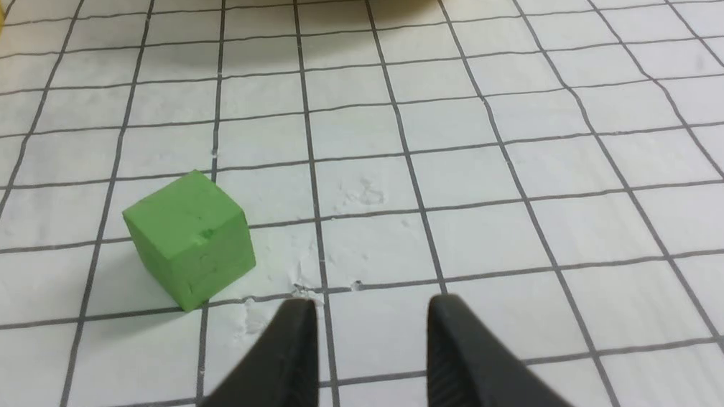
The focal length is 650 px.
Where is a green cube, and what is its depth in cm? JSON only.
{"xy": [185, 221], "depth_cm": 24.5}
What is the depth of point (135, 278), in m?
0.269
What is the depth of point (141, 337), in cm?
24.8
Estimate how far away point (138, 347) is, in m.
0.245
